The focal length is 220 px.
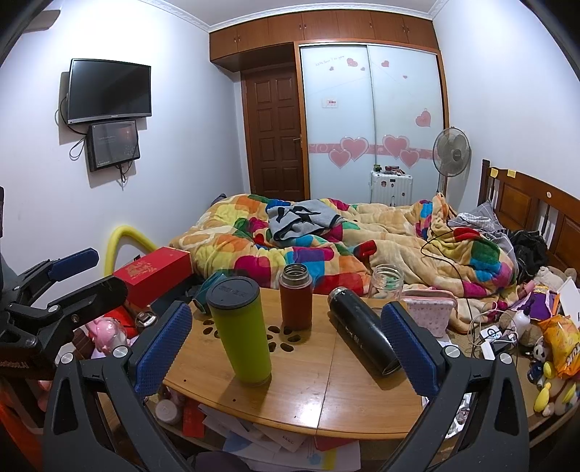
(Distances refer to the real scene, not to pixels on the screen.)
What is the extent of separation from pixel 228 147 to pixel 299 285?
266.9 cm

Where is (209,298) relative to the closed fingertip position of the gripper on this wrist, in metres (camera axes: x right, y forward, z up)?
(-0.088, 0.115, -0.030)

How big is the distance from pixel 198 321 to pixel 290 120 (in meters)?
2.788

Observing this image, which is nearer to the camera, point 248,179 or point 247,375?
point 247,375

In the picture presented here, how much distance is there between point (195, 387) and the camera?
297 mm

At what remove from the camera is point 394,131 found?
1861 millimetres

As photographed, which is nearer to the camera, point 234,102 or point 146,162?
point 146,162

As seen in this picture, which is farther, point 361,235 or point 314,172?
point 314,172

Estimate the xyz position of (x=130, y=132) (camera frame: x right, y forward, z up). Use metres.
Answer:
(-1.044, 1.116, 0.734)

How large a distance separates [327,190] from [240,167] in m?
1.369

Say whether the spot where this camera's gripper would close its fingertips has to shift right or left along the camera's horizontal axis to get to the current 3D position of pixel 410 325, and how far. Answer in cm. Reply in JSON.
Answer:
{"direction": "right", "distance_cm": 5.6}

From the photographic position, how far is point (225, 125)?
97.60 inches

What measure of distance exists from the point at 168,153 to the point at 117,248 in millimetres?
905

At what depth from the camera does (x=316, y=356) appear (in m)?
0.361

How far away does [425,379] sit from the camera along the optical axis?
6.3 centimetres

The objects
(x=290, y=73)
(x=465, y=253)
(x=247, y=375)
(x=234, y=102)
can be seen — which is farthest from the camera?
(x=234, y=102)

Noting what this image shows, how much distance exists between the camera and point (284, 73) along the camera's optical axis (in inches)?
92.09

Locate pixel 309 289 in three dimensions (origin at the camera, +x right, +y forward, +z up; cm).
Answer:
(4.4, 39.5, -8.7)

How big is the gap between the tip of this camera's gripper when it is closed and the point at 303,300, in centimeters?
27.7

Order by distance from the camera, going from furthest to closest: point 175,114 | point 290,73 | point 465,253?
point 290,73 > point 175,114 > point 465,253

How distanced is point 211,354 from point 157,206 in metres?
1.571

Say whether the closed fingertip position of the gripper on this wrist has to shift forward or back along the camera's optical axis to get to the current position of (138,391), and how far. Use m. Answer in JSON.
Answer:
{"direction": "back", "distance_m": 0.073}

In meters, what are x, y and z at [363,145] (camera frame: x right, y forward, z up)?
(0.793, 2.027, 0.971)

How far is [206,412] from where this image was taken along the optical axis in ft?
1.194

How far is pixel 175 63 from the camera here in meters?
1.396

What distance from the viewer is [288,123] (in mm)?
2643

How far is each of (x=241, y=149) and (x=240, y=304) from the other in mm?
3063
